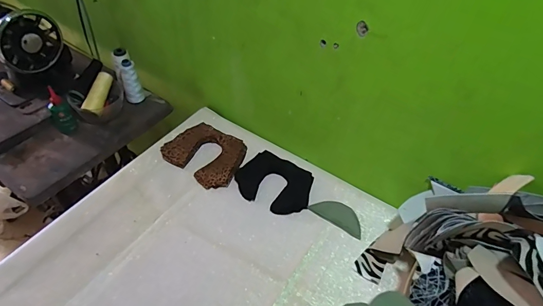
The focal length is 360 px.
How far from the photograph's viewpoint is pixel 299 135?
2.594 feet

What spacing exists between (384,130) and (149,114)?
0.571 meters

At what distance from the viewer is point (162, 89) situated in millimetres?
1023

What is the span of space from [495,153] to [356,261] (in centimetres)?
29.1

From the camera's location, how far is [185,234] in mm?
675

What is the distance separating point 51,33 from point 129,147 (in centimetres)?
38.1

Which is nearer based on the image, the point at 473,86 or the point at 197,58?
the point at 473,86

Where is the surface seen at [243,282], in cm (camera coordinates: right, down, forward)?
(-4.9, 22.4, 62.0)

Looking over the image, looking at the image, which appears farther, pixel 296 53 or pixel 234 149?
pixel 234 149

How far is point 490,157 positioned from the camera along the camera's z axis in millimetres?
563

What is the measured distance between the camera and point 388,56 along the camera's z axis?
558 millimetres

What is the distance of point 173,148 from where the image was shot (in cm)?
78.9

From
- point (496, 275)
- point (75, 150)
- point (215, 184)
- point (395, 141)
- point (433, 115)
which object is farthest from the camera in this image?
point (75, 150)

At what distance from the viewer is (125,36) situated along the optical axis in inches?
37.98

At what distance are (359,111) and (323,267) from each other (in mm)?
291

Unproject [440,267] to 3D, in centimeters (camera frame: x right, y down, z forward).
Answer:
(25.2, 17.0, 53.2)

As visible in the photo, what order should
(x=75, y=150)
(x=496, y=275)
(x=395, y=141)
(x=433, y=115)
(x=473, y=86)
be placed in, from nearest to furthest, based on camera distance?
(x=496, y=275)
(x=473, y=86)
(x=433, y=115)
(x=395, y=141)
(x=75, y=150)

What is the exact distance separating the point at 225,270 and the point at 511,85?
1.734ft

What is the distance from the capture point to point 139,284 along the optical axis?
605 millimetres

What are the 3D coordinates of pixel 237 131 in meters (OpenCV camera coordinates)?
(-0.082, -0.053, 0.872)

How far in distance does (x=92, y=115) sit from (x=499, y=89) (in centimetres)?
80.8

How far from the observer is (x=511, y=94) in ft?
1.620

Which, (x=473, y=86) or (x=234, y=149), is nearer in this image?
(x=473, y=86)
